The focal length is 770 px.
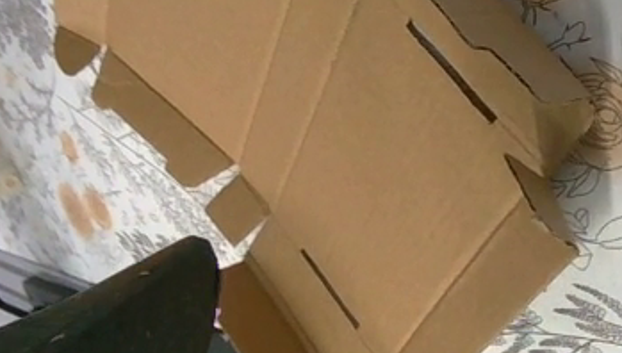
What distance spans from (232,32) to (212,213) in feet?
0.28

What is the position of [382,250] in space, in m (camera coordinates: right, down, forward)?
(0.024, 0.025, 0.258)

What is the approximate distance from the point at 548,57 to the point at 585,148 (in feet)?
0.09

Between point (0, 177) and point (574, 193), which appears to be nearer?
point (574, 193)

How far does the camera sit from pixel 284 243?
1.002 feet

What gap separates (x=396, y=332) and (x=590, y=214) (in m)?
0.09

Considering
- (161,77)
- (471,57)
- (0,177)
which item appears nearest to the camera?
(471,57)

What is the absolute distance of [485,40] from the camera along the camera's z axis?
7.15 inches

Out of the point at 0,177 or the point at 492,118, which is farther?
the point at 0,177

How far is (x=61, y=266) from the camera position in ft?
1.96

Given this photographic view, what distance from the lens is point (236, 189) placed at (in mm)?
321

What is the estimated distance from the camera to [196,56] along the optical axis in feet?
0.98

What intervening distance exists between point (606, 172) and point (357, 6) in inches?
3.53

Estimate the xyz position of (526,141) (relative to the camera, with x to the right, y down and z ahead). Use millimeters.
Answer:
(54, -9, 188)

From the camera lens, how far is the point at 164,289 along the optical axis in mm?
127

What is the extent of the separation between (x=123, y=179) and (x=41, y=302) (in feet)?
0.80

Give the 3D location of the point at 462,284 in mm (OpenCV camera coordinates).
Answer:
(46, 32, 229)

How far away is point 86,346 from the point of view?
10.1cm

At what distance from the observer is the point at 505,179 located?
20.4cm

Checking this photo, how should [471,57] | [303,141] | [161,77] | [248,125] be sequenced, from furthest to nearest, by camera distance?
[161,77]
[248,125]
[303,141]
[471,57]

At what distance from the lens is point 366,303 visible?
0.899ft

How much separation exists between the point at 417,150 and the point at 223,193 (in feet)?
0.39

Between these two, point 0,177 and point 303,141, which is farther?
point 0,177
